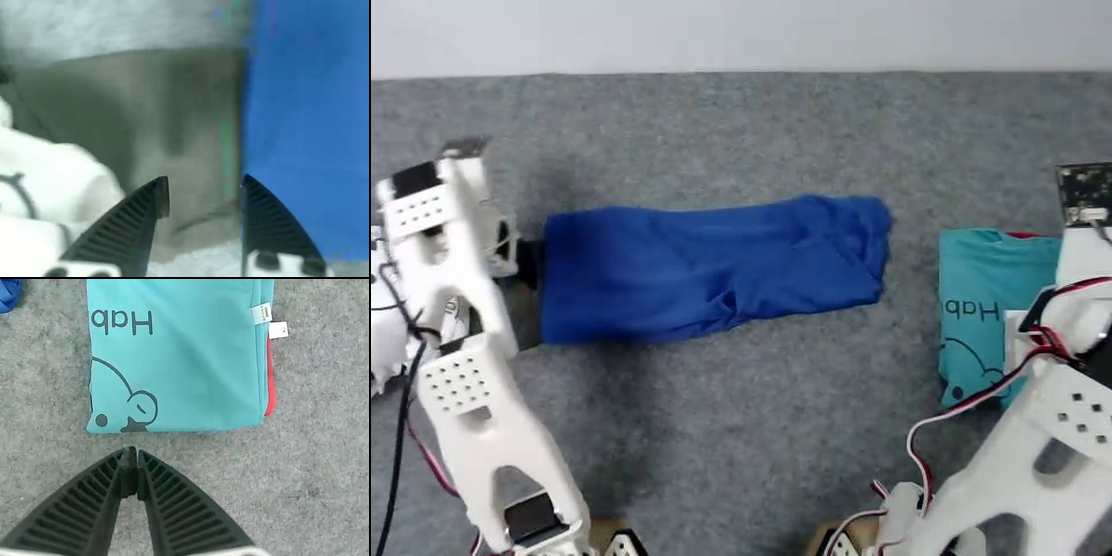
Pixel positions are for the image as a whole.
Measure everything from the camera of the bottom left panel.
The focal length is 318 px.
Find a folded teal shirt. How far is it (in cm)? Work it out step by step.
Location: (172, 342)
Edge pixels: (90, 334), (268, 334)
Size in pixels = 268 - 90 = 178 px
Actual size ≈ 14.0 cm
Distance from the camera = focal length * actual size / size in pixels = 318 * 14.0 / 178 = 25.0 cm
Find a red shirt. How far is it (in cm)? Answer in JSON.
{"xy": [269, 377], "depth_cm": 27.5}
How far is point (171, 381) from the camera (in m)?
0.26
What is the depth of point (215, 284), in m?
0.25
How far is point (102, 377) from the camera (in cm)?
25.1
